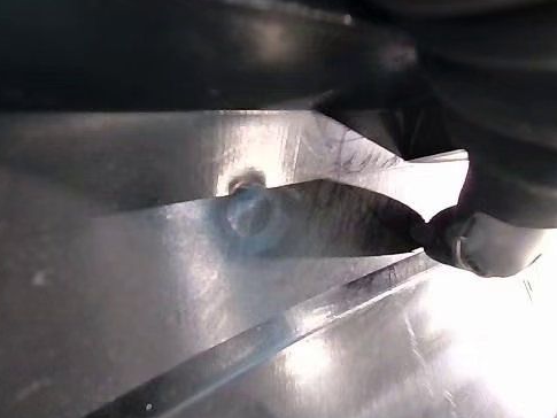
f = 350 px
Camera distance of the point at (87, 285)?

8.1 cm

Determine whether the point at (519, 162) is located at a distance greater than 3 cm from the camera. Yes or no?

yes

Compute the depth of the point at (515, 254) in camera coordinates.

6.9 cm

From the camera, how far is the point at (133, 278)?

8.5 cm

Given the point at (425, 306) and the point at (215, 59), return the one farther from the camera.

the point at (425, 306)

What is the depth value of the point at (49, 9)?

4.5 cm

Between the point at (49, 9) and the point at (515, 254), what's the distance?

8.8 cm

